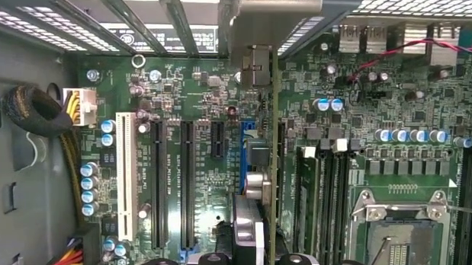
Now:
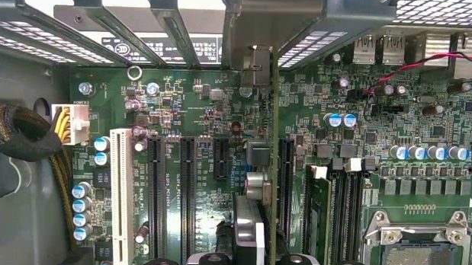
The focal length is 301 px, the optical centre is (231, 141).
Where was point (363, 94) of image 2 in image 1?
[348, 80]
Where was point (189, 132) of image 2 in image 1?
[188, 115]
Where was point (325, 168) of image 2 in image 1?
[313, 148]
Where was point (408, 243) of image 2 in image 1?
[392, 220]
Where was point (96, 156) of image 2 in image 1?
[103, 138]
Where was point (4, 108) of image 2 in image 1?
[23, 88]
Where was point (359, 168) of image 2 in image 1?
[345, 148]
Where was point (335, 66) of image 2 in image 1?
[324, 55]
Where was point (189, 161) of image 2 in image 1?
[188, 142]
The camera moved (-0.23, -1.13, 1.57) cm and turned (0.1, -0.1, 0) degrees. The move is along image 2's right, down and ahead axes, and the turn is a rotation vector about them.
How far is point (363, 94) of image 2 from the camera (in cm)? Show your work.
Same point in image 1: (348, 80)
Lens distortion: small
With the camera's turn undone = (348, 80) rotated by (-0.1, 0.1, 0) degrees = (349, 81)
Shift in x = 349 - 363 = -14 px
Pixels from centre = 349 - 231 = 118 px
Depth = (focal length * move right - pixels from centre * move ahead) / shift = (301 * (-0.23) - 118 * 1.57) / (-14) = (-69.23 - 185.26) / (-14) = -254.49 / (-14) = 18.2 cm
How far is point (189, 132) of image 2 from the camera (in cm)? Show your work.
Same point in image 1: (188, 115)
Lens distortion: small
With the camera's turn undone = (188, 115) rotated by (-0.1, 0.1, 0) degrees = (189, 116)
Shift in y = 116 - 132 = -16 px
Pixels from centre = 116 - 141 = -25 px
Depth = (focal length * move down - pixels from centre * move ahead) / shift = (301 * (-1.13) - (-25) * 1.57) / (-16) = (-340.13 - (-39.25)) / (-16) = -300.88 / (-16) = 18.8 cm
